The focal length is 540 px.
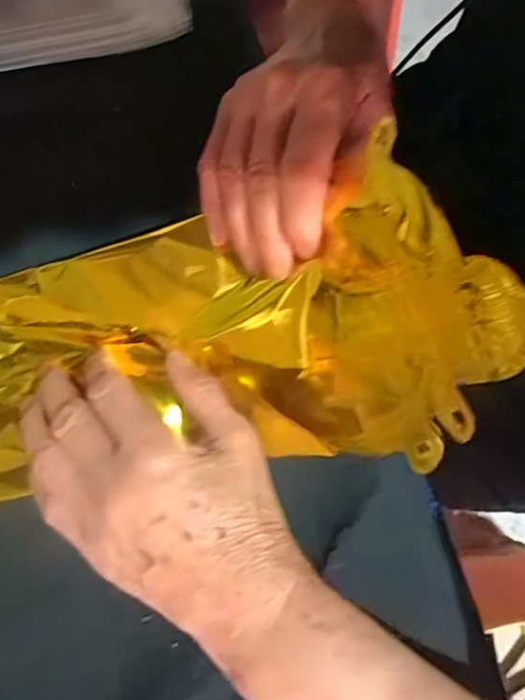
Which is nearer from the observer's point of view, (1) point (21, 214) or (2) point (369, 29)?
(2) point (369, 29)

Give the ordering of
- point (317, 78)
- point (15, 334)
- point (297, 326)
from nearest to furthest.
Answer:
1. point (317, 78)
2. point (297, 326)
3. point (15, 334)

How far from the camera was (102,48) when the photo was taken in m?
0.33

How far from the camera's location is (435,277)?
0.664ft

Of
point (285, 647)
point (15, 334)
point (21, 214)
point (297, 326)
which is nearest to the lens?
point (285, 647)

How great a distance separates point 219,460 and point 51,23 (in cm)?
31.1

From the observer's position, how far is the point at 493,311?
18.6cm

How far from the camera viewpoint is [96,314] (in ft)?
1.05

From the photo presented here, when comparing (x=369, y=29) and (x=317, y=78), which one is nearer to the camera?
(x=317, y=78)

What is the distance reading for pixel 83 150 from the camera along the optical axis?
1.280 feet

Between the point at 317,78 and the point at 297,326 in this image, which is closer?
the point at 317,78

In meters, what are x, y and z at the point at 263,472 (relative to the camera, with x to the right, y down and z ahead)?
(-0.001, 0.055, 0.281)

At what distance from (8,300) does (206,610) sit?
0.648ft

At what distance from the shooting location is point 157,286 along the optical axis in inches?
12.29

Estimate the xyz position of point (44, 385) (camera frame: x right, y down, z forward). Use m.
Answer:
(-0.118, 0.016, 0.292)

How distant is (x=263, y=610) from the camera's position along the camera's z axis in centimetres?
25.3

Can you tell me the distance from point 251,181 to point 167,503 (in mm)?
151

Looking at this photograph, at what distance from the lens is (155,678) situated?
315 millimetres

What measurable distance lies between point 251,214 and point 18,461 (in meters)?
0.19

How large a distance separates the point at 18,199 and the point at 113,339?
0.527ft

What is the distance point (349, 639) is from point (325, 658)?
0.041ft

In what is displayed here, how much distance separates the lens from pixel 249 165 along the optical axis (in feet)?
0.80

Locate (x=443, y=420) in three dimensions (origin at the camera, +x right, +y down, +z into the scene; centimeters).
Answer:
(6.4, 2.2, 20.9)
